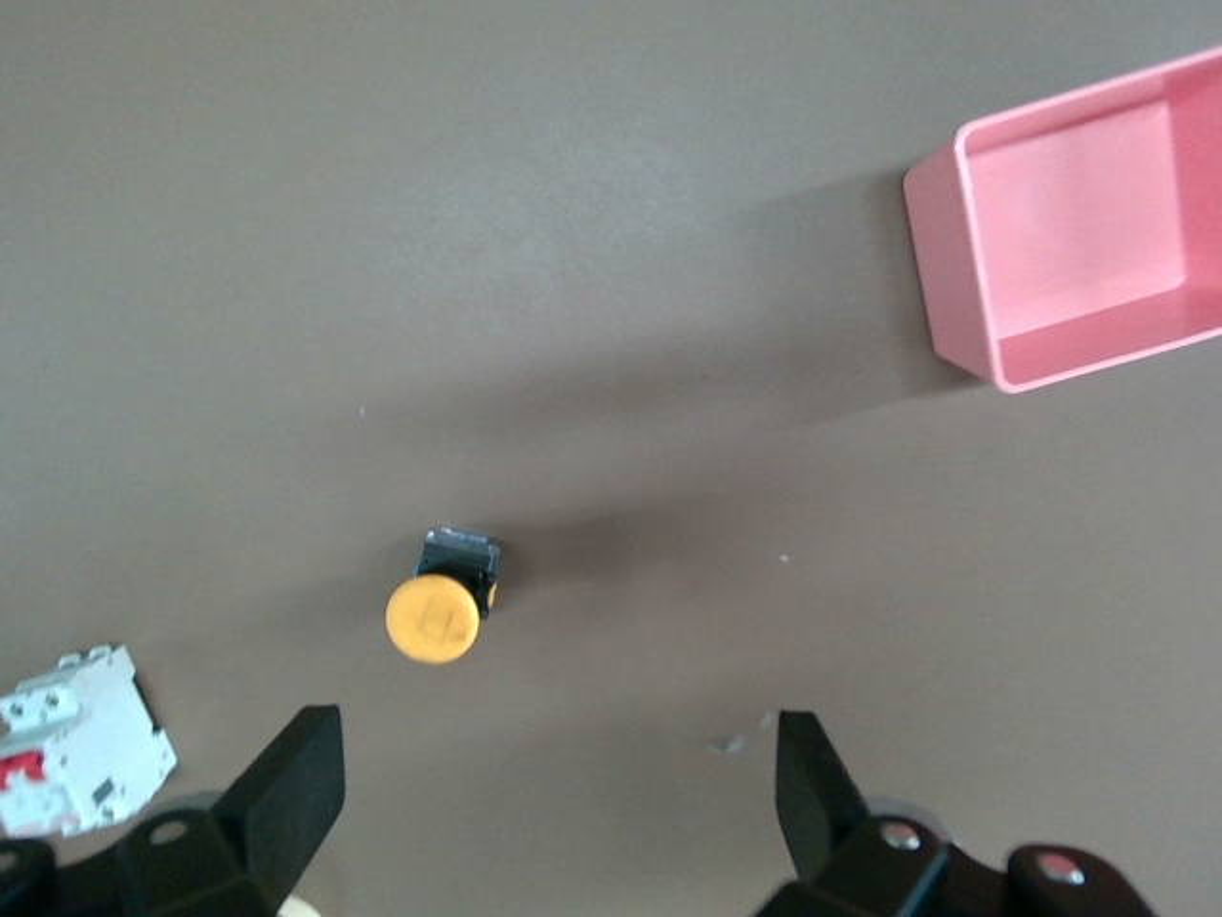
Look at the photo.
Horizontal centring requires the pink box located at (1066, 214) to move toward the left.
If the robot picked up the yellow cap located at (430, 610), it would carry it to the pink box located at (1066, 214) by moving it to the right in the frame.
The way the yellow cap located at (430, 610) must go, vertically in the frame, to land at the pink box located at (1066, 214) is up.
